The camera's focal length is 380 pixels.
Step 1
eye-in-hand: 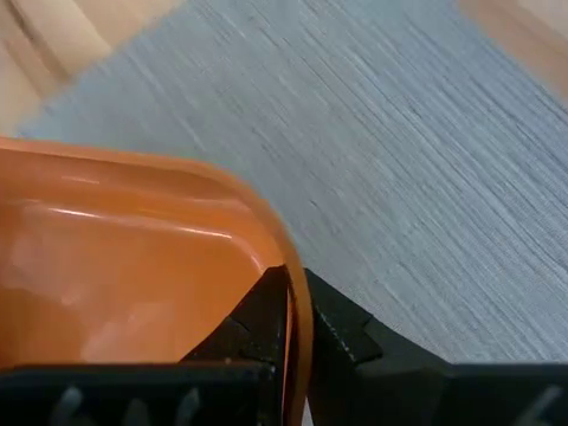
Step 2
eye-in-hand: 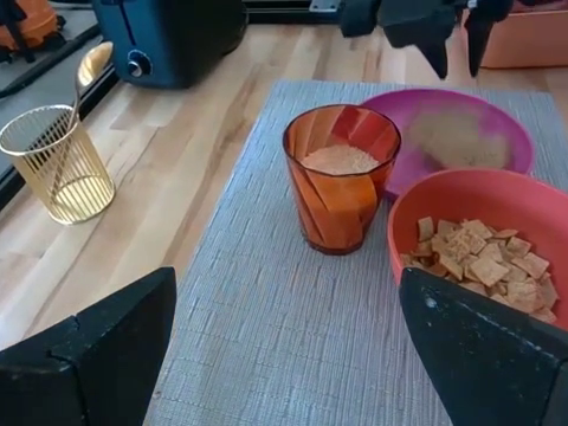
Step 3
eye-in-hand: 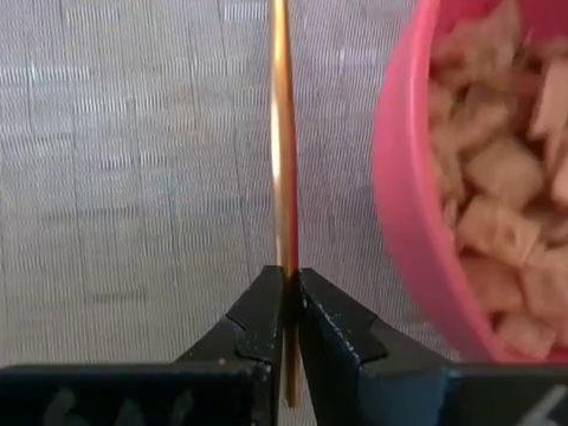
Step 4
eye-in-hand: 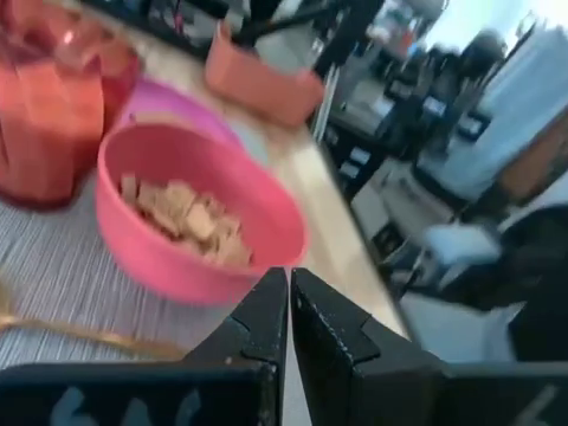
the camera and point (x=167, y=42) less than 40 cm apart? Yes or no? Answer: No
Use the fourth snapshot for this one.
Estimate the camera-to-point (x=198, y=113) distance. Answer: Approximately 47.8 cm.
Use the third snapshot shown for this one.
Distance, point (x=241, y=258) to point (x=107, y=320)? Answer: It's about 4.9 cm.
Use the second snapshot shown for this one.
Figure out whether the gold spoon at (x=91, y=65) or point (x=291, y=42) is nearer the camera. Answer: It looks like the gold spoon at (x=91, y=65) is nearer.
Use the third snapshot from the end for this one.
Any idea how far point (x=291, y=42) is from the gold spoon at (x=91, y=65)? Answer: Roughly 41.2 cm in a straight line.
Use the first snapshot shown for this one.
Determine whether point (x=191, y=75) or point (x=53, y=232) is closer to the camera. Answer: Closer: point (x=53, y=232)
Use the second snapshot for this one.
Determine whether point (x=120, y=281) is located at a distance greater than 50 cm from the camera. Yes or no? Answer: No
